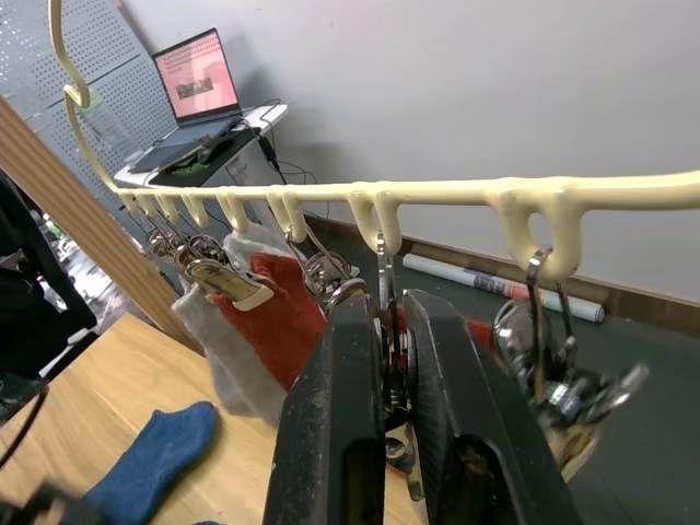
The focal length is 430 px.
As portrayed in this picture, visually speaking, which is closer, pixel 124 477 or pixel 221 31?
pixel 124 477

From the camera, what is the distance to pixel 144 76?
1.476 m

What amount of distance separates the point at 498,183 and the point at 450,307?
0.090 feet

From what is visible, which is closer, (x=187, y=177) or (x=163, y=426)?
(x=163, y=426)

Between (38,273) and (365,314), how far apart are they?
1.456m

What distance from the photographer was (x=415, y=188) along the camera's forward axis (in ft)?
0.327

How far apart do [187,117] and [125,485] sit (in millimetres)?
1184

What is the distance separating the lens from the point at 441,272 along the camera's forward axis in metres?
1.322

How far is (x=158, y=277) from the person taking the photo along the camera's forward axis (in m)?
0.521

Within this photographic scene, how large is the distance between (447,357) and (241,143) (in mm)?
1074

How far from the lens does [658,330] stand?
999mm

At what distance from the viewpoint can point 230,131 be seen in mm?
1138

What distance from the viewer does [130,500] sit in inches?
14.52

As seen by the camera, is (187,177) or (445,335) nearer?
(445,335)

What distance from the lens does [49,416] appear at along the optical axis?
0.518m

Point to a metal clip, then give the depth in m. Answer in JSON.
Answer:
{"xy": [387, 326], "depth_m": 0.088}

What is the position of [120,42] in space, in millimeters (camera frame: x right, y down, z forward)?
(-763, -726, 1408)

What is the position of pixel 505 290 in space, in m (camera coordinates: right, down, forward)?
(0.432, 0.084, 1.183)
